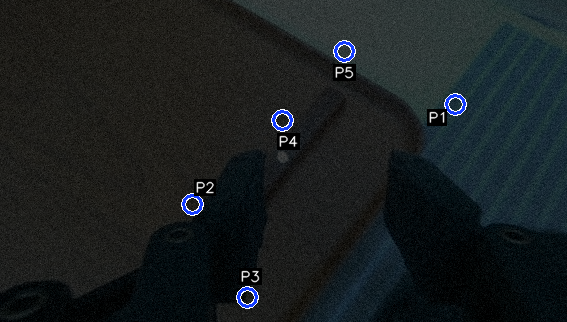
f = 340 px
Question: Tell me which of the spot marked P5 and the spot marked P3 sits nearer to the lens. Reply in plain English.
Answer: The spot marked P3, I think.

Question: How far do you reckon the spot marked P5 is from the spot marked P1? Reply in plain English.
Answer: The distance is about 8.9 cm.

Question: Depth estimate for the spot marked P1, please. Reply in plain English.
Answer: Close to 23.2 cm.

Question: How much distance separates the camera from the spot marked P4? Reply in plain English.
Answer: Maybe 22.7 cm.

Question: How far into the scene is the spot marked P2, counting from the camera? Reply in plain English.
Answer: It's 20.2 cm away.

